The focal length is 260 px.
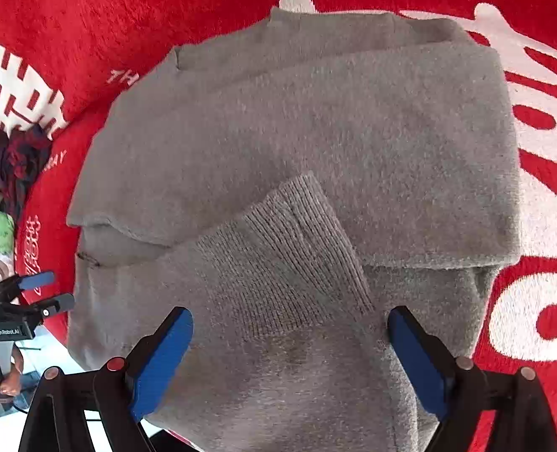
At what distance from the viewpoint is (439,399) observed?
5.6 centimetres

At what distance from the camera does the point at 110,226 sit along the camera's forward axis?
22.4cm

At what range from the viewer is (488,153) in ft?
0.34

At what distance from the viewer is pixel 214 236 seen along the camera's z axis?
15.3cm

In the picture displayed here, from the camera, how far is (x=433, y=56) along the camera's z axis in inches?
4.94

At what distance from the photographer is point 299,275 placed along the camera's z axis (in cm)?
13.1

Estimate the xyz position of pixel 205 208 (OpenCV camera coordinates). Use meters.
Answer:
(-0.050, -0.012, 0.174)

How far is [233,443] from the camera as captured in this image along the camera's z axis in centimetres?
11.5

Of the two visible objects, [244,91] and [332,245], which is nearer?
[332,245]

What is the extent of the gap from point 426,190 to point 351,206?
0.04 metres

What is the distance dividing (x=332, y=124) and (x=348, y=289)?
9.6cm

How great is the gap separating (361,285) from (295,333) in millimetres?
45

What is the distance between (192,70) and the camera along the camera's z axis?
0.24m

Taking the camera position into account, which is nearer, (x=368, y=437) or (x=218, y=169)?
(x=368, y=437)

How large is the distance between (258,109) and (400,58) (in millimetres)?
107

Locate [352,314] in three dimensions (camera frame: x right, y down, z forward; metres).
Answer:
(0.036, 0.044, 0.119)

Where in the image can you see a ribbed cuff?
(283, 255)

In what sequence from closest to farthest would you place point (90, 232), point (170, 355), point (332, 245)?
1. point (170, 355)
2. point (332, 245)
3. point (90, 232)
